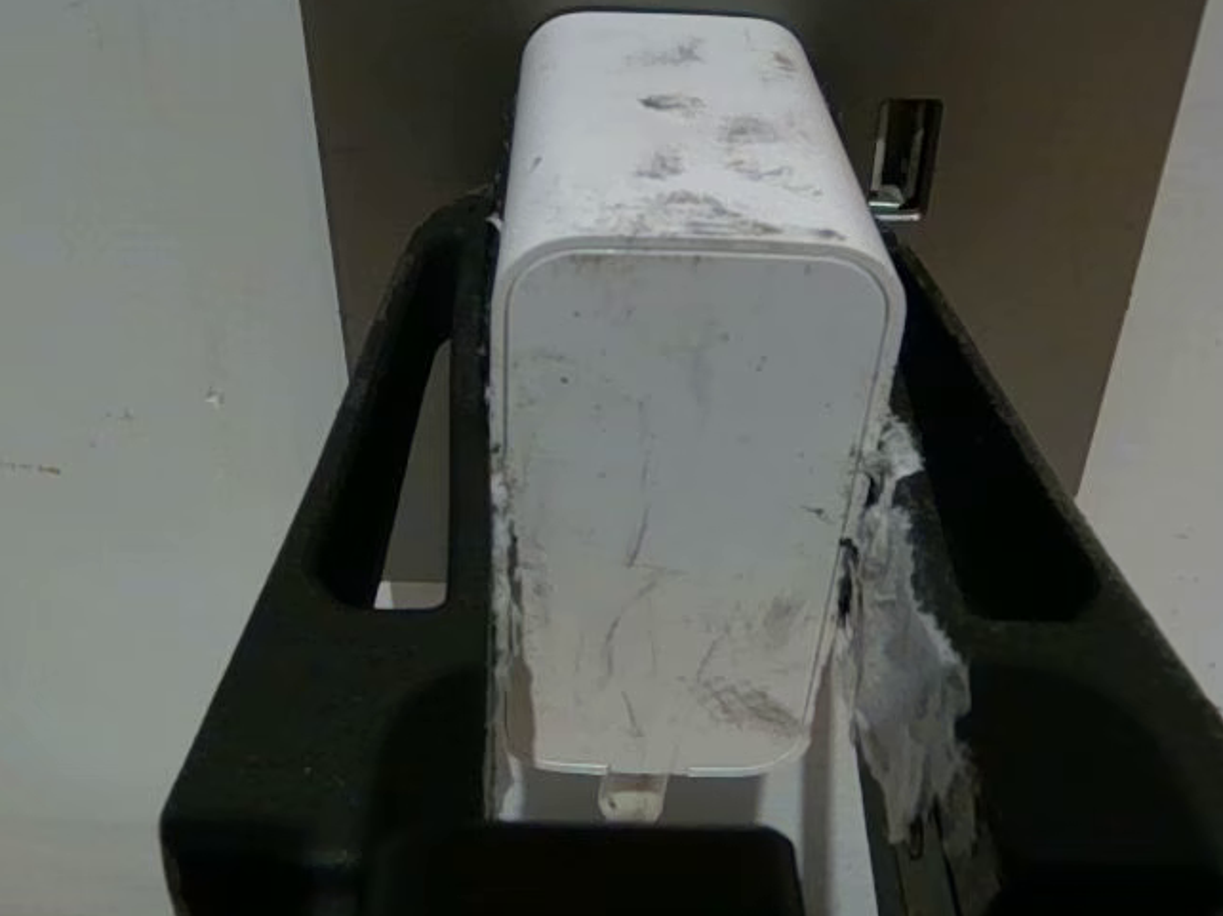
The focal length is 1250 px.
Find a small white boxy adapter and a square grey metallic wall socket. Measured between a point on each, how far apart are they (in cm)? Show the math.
Small white boxy adapter: pixel (686, 414), depth ≈ 9.5 cm
Square grey metallic wall socket: pixel (1041, 166), depth ≈ 12.1 cm
Offset across the image ≈ 4.3 cm
Depth offset = 12.1 - 9.5 = 2.6 cm
Distance = √(offset across the image² + depth offset²) = √(4.3² + 2.6²) = 5.0 cm
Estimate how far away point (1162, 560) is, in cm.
15.7
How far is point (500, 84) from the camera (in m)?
0.119
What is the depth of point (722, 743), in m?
0.113
